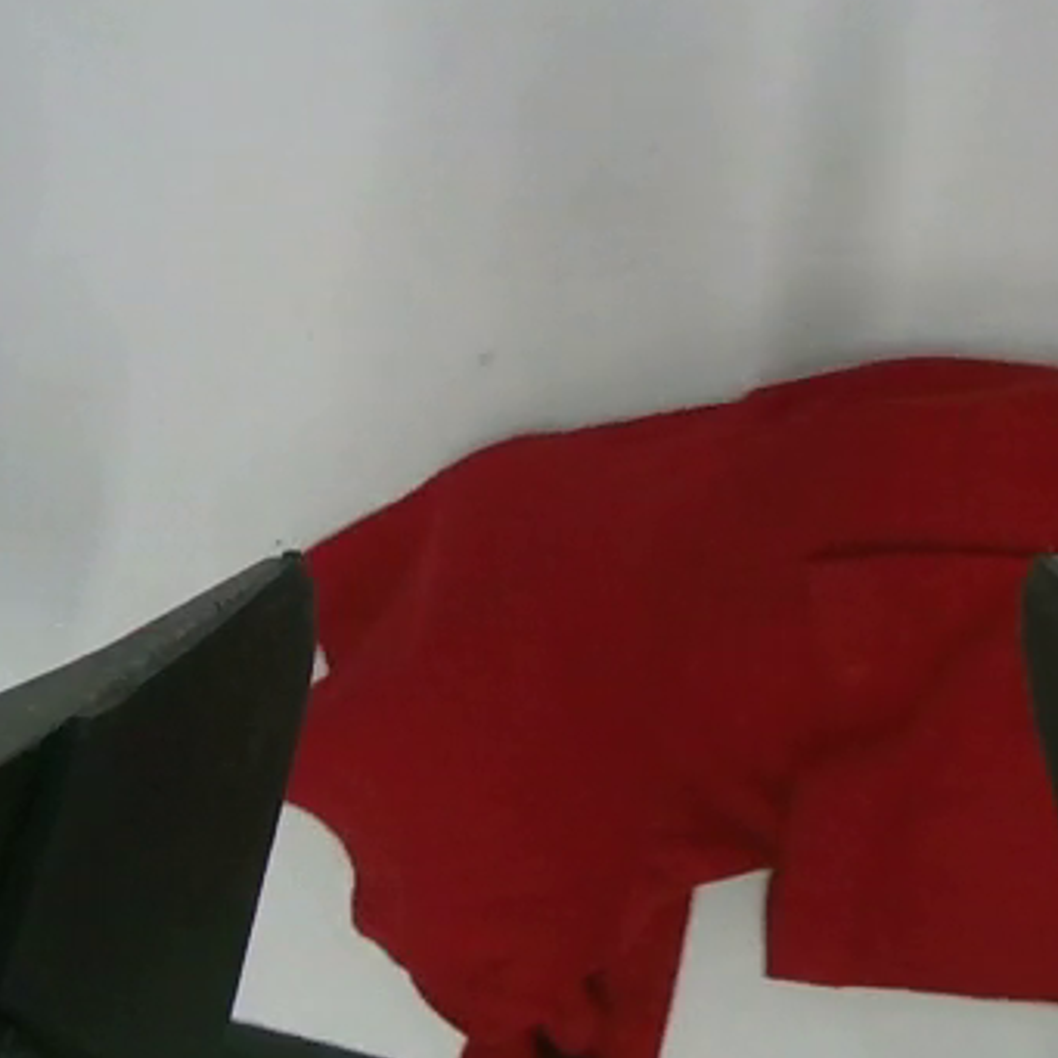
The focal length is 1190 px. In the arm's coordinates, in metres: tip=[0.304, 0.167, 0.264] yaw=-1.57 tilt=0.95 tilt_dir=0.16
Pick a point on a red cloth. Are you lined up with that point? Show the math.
Red cloth: pixel (650, 659)
Going straight down, the gripper lands at: (817, 498)
Error right in the picture ≈ -0.054 m
Error up in the picture ≈ -0.051 m
Picture right, in the arm's axes = (cos(yaw), sin(yaw)) = (cos(-1.57), sin(-1.57)) = (0.001, -1.000)
Picture up, in the arm's axes = (-sin(yaw), cos(yaw)) = (1.000, 0.001)
Move = error right × picture right + error up × picture up = -0.054 × (0.001, -1.000) + (-0.051) × (1.000, 0.001) = (-0.051, 0.054) m
Target = tip + move = (0.304, 0.167) + (-0.051, 0.054) = (0.253, 0.221) m
Distance to move = √((-0.051)² + 0.054²) = 0.074 m
Lined up (within 0.02 m)? 0.074 ≥ 0.02, so no
